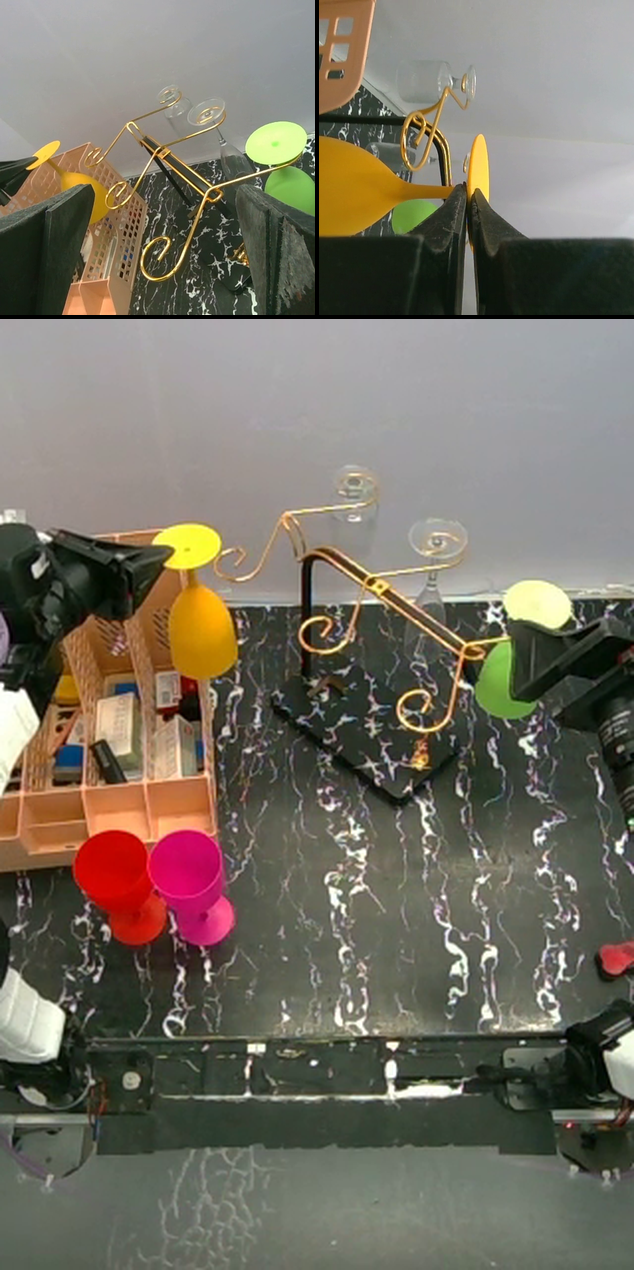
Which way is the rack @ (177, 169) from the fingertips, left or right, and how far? 1.3 cm right.
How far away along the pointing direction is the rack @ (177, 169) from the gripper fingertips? Approximately 15.8 cm.
